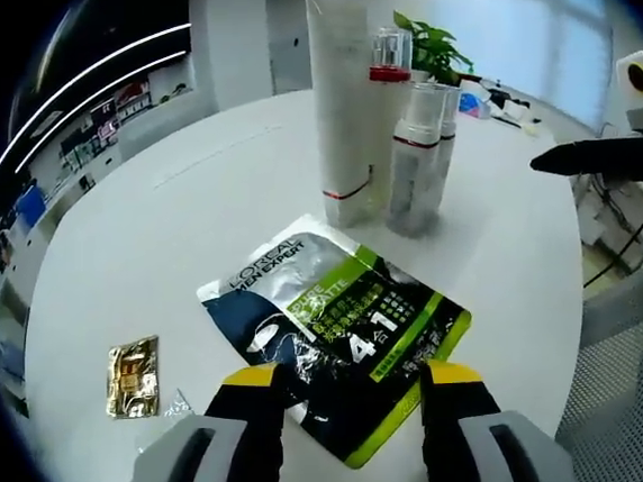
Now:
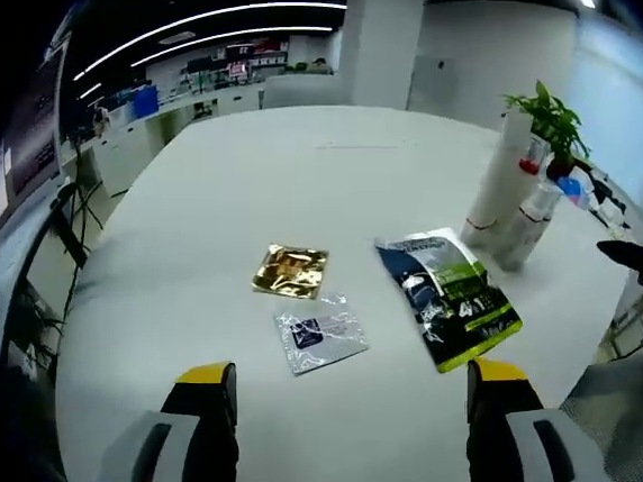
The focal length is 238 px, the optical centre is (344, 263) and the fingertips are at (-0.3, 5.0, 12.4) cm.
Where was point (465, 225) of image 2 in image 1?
[326, 200]
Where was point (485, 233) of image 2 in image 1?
[362, 196]
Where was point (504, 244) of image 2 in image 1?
[394, 201]
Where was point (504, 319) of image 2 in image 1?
[438, 324]
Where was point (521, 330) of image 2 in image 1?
[471, 325]
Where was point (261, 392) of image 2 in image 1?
out of view
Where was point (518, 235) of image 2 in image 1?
[411, 179]
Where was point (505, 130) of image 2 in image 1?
[318, 27]
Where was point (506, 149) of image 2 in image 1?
[332, 56]
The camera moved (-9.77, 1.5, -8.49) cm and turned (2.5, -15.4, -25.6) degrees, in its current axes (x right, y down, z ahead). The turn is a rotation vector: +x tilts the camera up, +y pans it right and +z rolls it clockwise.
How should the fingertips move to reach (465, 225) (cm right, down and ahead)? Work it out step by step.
Same point in image 1: (326, 200)
Lens distortion: too large to triangulate
Estimated depth: about 27.2 cm
Right of the camera: about 15.4 cm
Down from the camera: about -4.9 cm
From the fingertips = (right, down, depth) - fingertips = (15.4, -4.9, 27.2) - (-0.3, 5.0, 12.4) = (15.7, -9.9, 14.8) cm
Would the fingertips close on that exact spot? no
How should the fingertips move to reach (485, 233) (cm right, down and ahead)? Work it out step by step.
Same point in image 1: (362, 196)
Lens distortion: too large to triangulate
Estimated depth: about 26.0 cm
Right of the camera: about 17.6 cm
Down from the camera: about -3.8 cm
From the fingertips = (right, down, depth) - fingertips = (17.6, -3.8, 26.0) - (-0.3, 5.0, 12.4) = (17.9, -8.8, 13.6) cm
Would the fingertips close on that exact spot? no
